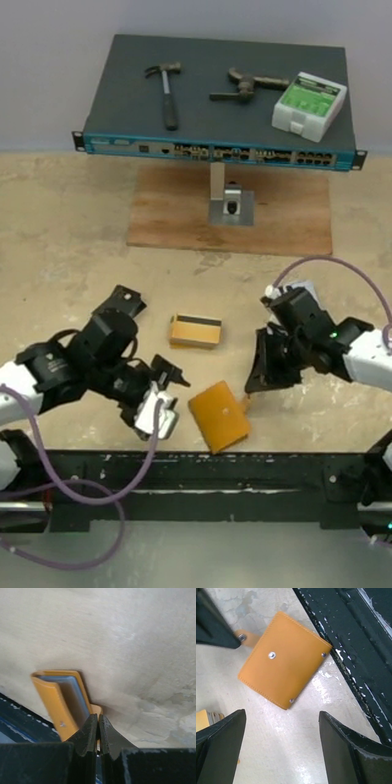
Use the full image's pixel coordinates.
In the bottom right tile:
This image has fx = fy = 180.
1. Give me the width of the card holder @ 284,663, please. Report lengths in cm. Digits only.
8.4
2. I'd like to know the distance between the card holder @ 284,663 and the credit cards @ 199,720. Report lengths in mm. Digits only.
158
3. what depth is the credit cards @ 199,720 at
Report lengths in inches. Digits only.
10.3
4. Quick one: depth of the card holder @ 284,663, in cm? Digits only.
22.5
